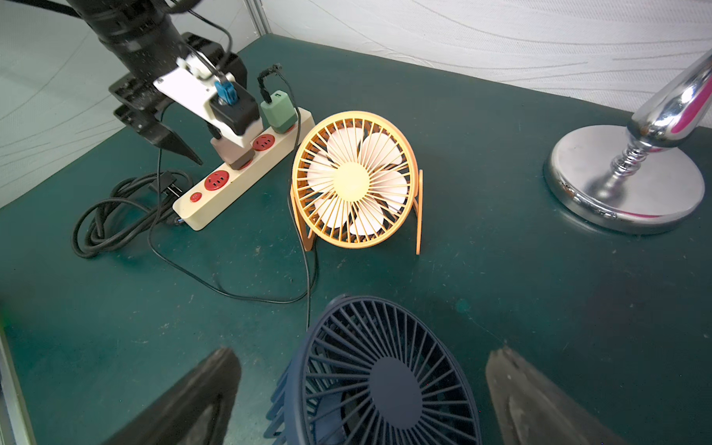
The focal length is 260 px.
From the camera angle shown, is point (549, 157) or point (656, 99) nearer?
point (656, 99)

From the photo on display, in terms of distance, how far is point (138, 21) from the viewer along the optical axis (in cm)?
23.3

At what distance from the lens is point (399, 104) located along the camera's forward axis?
49.7cm

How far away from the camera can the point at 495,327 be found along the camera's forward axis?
0.866 feet

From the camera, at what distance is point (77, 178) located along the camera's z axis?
50.1 centimetres

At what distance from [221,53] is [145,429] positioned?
0.310 meters

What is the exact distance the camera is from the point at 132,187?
44.2 cm

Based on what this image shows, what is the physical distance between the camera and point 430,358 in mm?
200

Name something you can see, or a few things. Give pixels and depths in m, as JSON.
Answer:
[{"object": "navy desk fan", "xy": [392, 384], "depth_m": 0.168}]

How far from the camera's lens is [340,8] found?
1.907 ft

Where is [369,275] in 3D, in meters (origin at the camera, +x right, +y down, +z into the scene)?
(0.016, 0.057, 0.312)

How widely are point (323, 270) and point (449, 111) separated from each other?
345 millimetres

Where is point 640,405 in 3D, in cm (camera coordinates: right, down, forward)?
(23.2, 13.9, 21.8)

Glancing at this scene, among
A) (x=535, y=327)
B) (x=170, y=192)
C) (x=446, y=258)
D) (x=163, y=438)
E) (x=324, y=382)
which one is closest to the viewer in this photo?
(x=163, y=438)

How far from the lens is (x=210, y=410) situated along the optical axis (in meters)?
0.086

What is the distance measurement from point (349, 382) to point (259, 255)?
0.750ft

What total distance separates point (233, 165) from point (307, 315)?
0.241 m

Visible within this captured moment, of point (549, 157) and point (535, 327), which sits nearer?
point (535, 327)
